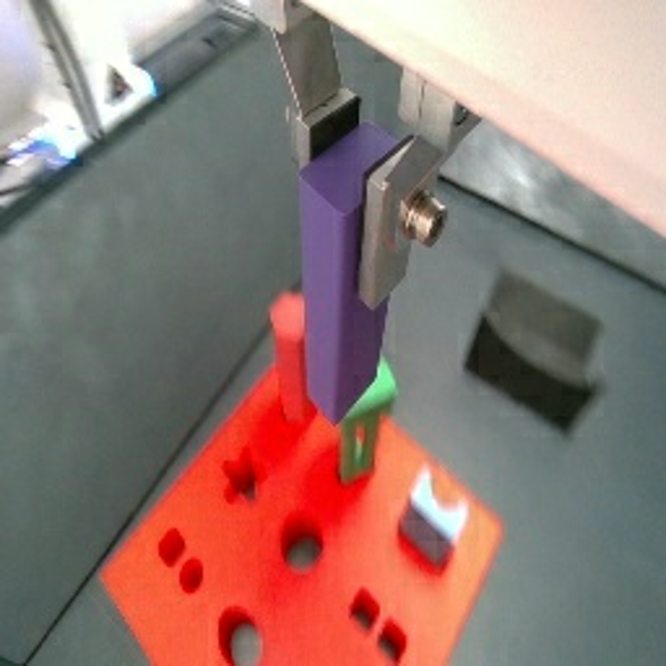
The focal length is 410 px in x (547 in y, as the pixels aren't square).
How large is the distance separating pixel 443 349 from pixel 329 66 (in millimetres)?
378

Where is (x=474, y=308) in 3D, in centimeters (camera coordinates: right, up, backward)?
(18.7, 2.6, -50.7)

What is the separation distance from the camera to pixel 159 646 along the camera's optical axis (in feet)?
0.967

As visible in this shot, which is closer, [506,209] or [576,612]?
[576,612]

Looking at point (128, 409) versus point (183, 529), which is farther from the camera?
point (128, 409)

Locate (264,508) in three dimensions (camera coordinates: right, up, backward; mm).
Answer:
(-51, -109, -342)

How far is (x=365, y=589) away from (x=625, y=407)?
13.28 inches

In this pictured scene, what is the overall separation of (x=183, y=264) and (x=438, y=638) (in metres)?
0.345

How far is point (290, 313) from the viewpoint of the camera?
0.306m

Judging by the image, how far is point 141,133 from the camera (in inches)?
15.85

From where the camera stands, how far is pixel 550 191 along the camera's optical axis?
1.831 feet

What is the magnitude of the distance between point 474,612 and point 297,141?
0.341m

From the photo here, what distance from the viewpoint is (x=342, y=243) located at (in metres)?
0.134

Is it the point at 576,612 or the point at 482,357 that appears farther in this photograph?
the point at 482,357

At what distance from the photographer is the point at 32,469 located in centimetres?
33.4

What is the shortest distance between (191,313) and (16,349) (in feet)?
0.493

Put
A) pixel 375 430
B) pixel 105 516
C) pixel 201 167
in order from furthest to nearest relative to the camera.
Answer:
pixel 201 167
pixel 105 516
pixel 375 430

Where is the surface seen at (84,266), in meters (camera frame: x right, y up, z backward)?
(-0.218, 0.047, -0.366)

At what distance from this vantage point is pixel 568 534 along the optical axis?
38.0 cm

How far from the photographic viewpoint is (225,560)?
0.322 meters

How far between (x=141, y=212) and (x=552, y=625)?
0.471 m

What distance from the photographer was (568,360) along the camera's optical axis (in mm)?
462

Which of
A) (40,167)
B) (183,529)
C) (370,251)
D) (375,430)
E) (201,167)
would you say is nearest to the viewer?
(370,251)
